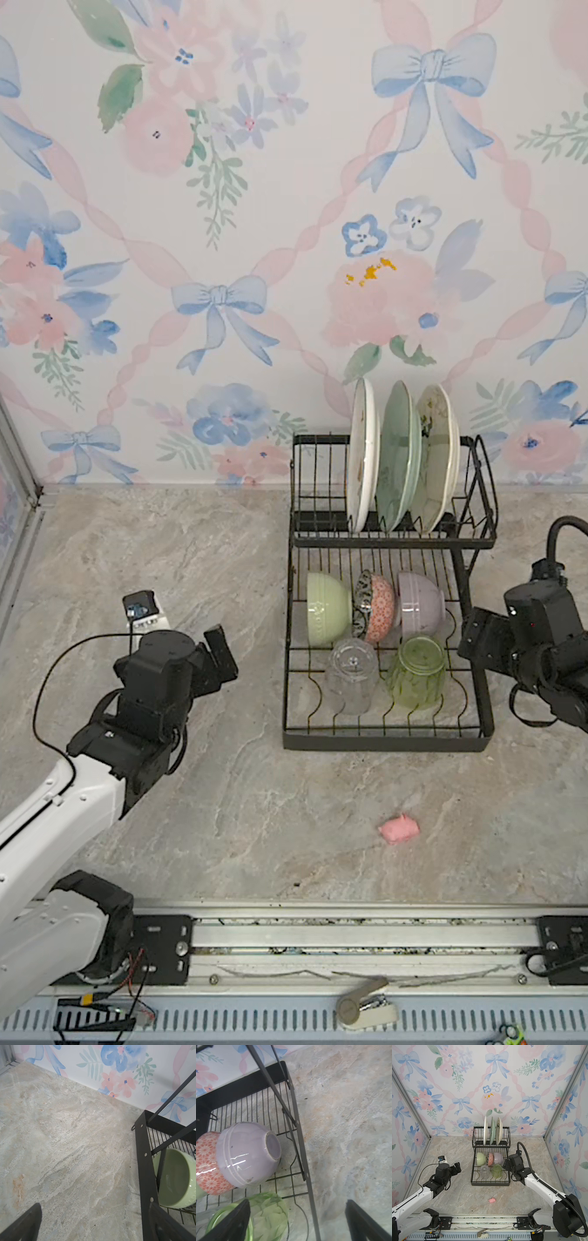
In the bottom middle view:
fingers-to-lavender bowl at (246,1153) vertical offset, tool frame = 0.004 meters up
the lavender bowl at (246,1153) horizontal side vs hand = left
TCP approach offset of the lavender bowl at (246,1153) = 0.073 meters
